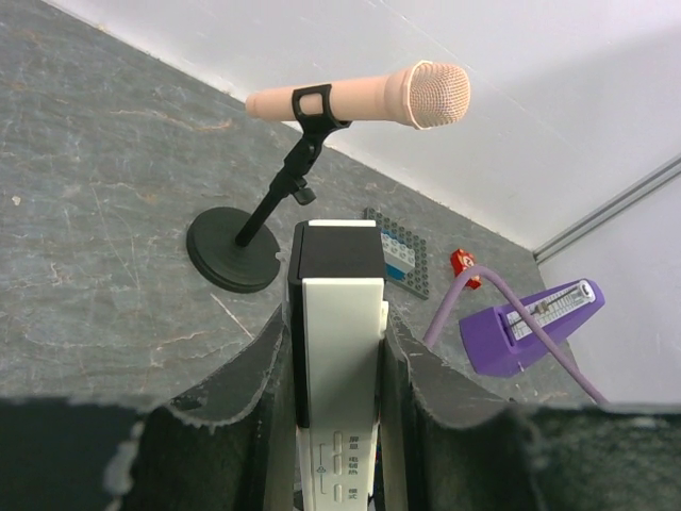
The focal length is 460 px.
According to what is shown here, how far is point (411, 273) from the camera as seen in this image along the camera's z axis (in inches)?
28.54

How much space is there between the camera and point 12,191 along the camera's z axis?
1.425 feet

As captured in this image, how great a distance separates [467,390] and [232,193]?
1.838 feet

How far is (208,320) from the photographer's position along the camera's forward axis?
480mm

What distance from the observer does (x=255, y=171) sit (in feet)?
2.157

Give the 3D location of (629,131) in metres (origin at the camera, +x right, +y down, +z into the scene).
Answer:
(0.560, -0.241, 0.873)

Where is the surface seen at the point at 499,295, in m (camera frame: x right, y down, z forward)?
(0.306, 0.077, 0.877)

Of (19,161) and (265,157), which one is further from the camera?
(265,157)

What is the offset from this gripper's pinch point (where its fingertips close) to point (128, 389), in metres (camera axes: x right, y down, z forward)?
(-0.184, 0.096, 0.248)

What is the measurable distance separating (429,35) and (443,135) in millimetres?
196

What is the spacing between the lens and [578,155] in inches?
35.96

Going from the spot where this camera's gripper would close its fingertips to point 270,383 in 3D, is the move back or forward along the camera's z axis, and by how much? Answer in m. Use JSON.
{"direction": "back", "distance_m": 0.064}

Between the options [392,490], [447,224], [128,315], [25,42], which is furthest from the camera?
[447,224]

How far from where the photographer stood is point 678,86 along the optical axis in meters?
0.806

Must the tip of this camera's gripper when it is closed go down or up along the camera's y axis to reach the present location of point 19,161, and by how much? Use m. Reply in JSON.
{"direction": "up", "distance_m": 0.113}

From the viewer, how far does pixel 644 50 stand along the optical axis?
75.1 cm

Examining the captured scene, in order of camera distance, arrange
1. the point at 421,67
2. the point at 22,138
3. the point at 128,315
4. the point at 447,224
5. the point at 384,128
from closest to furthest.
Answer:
the point at 421,67, the point at 128,315, the point at 22,138, the point at 384,128, the point at 447,224

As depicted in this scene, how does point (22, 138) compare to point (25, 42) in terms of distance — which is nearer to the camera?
point (22, 138)

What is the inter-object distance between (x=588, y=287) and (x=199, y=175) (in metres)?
0.542

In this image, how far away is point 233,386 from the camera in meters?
0.082

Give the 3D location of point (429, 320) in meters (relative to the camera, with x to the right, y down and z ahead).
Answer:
(0.136, 0.100, 0.702)

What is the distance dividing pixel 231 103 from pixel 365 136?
24.9 centimetres

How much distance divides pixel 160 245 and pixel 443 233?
21.71 inches

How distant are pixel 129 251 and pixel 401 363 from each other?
0.442 m

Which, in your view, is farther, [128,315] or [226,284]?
[226,284]

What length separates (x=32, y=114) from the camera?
0.494 metres

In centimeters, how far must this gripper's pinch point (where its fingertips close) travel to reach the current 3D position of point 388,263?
52.2
